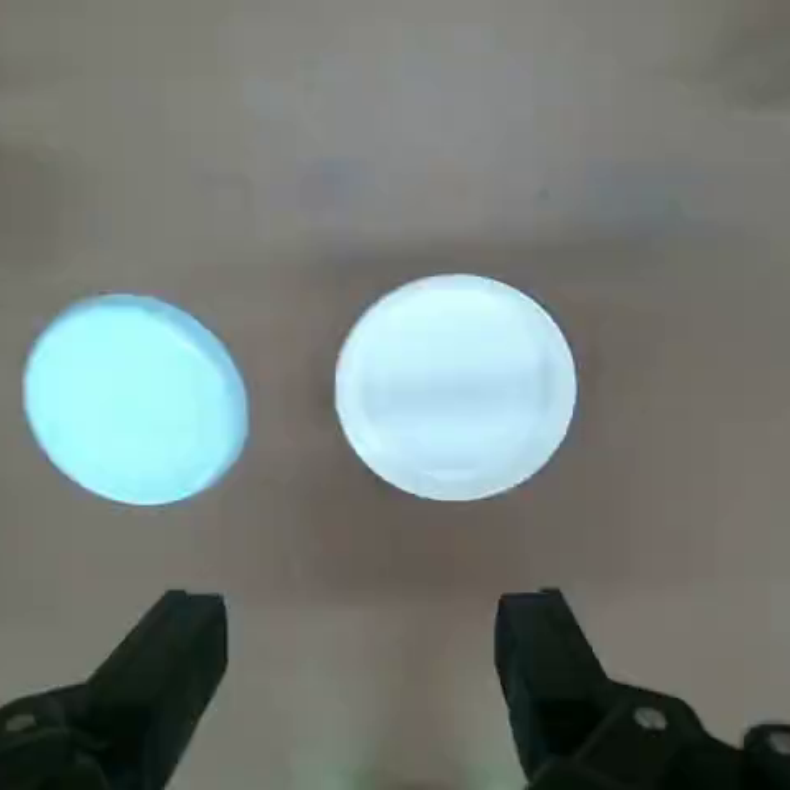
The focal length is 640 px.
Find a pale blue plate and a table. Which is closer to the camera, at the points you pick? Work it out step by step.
Pale blue plate: at (137, 399), depth ~ 49.3 cm
Table: at (369, 690), depth ~ 62.1 cm
Comparison: 49.3 < 62.1
Closer: pale blue plate
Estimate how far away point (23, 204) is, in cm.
47.5
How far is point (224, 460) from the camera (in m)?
0.520
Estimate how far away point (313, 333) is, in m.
0.498
